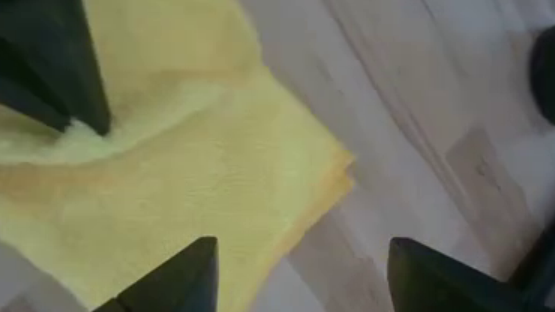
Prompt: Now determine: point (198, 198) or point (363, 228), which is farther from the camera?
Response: point (363, 228)

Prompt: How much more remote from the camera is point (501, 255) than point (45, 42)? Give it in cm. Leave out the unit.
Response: 21.9

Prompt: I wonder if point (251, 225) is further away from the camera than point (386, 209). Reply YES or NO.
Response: NO.

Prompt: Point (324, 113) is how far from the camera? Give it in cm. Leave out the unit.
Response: 28.6

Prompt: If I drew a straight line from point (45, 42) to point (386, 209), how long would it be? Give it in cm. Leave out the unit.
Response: 22.5

